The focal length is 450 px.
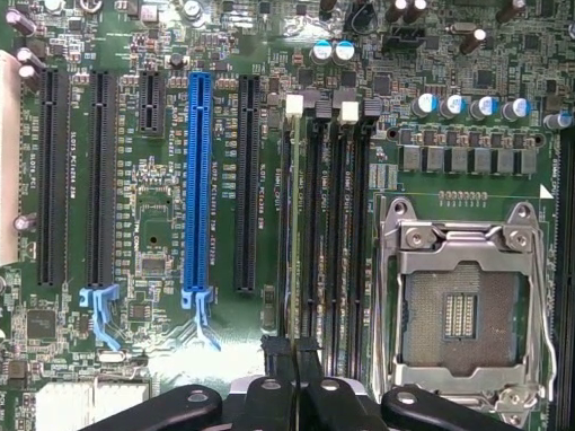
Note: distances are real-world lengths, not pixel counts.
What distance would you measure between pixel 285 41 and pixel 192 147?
2.43 inches

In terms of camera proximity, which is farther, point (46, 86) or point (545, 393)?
point (545, 393)

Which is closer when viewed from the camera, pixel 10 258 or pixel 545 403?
pixel 10 258

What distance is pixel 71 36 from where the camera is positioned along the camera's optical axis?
18.5 centimetres

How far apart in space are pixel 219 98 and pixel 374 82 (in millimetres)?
68

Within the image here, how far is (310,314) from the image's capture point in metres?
0.193

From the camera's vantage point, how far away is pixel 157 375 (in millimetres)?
191

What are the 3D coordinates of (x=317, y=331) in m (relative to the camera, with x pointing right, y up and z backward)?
(0.013, -0.050, -0.194)

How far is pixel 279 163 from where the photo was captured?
7.59 inches

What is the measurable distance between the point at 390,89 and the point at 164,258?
0.123 m

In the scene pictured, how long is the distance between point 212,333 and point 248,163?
7.5 cm

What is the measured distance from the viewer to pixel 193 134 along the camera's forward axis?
0.182 metres

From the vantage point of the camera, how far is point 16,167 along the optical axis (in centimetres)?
18.1

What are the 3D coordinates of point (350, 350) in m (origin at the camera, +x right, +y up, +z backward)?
(0.027, -0.059, -0.196)

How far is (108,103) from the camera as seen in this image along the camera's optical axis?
182 millimetres

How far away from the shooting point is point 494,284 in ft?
0.649

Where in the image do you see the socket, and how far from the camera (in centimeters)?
[462,302], 19.7 centimeters
